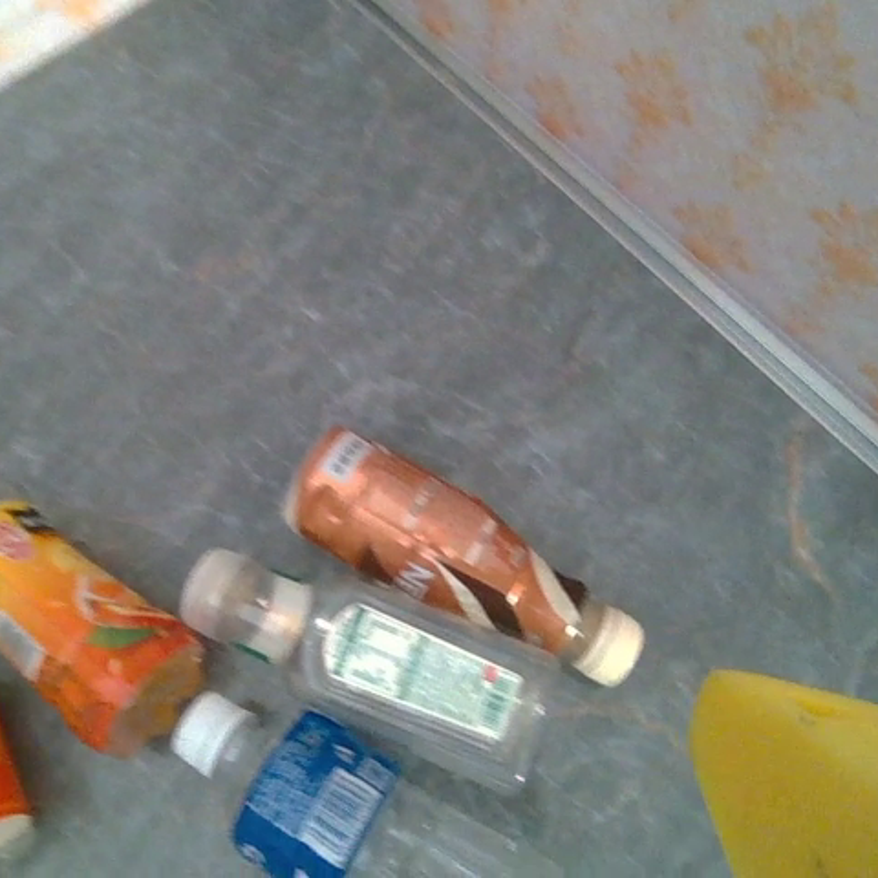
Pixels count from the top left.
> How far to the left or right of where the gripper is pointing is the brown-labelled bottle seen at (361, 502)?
Right: 1.1 cm.
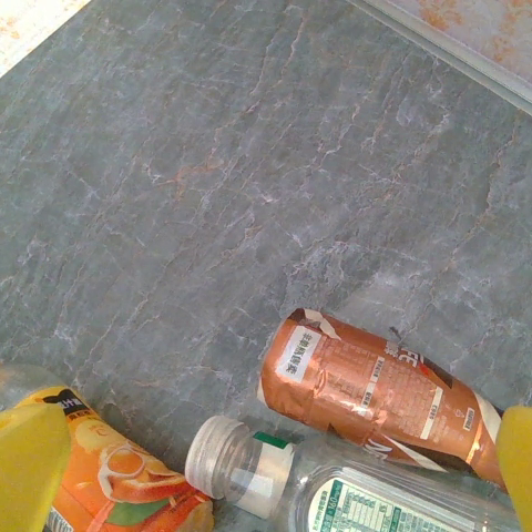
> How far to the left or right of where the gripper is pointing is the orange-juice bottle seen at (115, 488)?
Left: 8.6 cm.
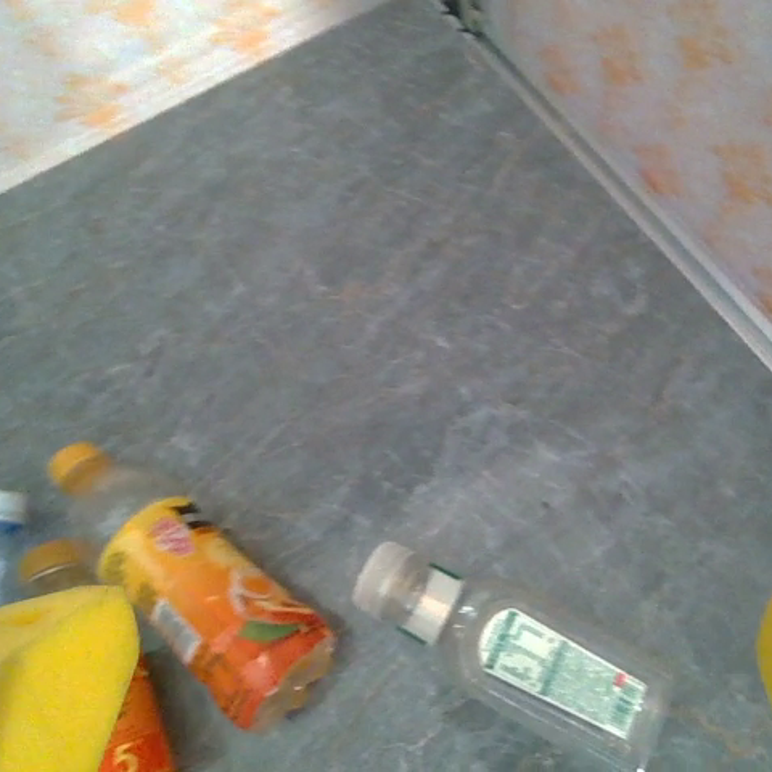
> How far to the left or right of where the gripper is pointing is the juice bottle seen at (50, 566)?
Left: 22.9 cm.
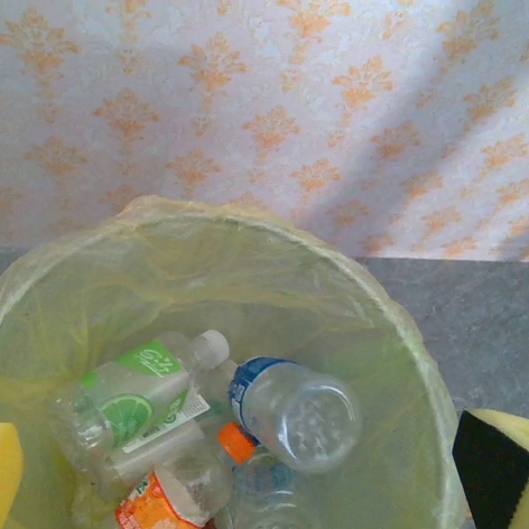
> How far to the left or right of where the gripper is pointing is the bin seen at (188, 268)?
Left: 3.5 cm.
